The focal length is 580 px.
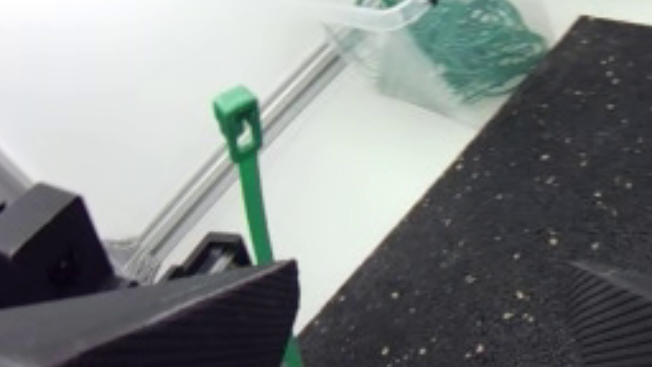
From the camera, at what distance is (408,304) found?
0.476 metres

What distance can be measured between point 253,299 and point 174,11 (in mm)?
755

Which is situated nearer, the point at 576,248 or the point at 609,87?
the point at 576,248

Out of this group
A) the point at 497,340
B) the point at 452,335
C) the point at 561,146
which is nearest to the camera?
the point at 497,340

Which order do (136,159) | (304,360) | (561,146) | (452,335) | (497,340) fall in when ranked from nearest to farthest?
1. (497,340)
2. (452,335)
3. (561,146)
4. (304,360)
5. (136,159)

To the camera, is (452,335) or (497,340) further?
(452,335)

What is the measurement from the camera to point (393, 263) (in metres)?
0.520

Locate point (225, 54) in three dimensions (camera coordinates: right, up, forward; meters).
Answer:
(-0.150, 0.183, 0.824)

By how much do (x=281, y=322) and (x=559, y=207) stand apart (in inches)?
15.27

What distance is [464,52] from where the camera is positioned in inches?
21.11

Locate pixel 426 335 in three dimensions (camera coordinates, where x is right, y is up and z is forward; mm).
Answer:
(76, -121, 445)

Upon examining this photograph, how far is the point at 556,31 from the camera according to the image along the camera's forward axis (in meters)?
0.604

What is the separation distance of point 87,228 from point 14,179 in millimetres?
584

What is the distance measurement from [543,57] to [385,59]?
0.169 m

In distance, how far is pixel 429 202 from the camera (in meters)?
0.542

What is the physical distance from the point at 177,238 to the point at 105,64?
0.872ft

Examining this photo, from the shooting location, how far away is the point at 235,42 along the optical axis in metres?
0.824

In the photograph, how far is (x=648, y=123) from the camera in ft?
1.402

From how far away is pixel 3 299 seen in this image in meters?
0.198

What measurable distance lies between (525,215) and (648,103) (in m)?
0.147

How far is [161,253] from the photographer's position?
0.830m

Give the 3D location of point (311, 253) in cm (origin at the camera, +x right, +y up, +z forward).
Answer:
(-1.6, -7.5, 62.1)

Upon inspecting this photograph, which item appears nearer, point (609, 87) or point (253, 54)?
point (609, 87)
